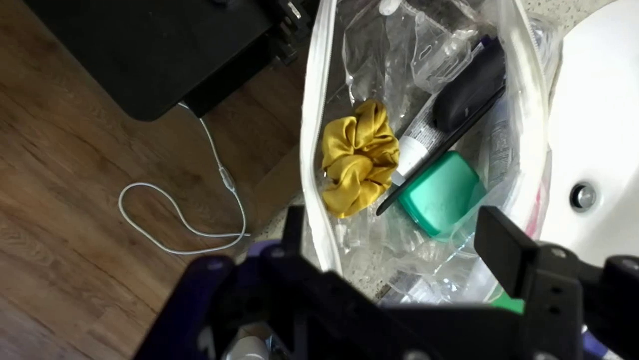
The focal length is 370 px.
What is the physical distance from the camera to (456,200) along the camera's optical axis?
0.374m

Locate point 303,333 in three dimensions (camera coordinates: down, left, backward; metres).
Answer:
(0.042, 0.005, -0.100)

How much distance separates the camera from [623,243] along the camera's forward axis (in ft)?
1.916

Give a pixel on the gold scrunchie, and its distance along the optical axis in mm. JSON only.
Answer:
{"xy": [359, 157], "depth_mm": 285}

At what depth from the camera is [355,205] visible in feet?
1.016

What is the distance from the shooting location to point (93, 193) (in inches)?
42.13

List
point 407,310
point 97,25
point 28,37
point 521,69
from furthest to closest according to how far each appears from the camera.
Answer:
point 28,37 → point 97,25 → point 521,69 → point 407,310

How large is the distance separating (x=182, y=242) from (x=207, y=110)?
417mm

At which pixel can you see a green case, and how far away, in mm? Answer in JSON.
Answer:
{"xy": [442, 195], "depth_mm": 372}

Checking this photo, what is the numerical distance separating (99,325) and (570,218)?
4.109 ft

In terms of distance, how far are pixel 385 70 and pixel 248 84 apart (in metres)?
0.911

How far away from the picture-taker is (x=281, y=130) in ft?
3.944

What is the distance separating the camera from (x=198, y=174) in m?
1.136

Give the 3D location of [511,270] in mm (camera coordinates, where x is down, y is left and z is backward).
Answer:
(33, -69, -133)

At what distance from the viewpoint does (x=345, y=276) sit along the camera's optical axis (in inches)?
14.73

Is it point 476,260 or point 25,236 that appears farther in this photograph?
point 25,236

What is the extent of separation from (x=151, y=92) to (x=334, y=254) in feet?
0.834

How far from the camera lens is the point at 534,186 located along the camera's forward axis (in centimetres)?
21.3

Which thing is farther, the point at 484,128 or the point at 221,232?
the point at 221,232
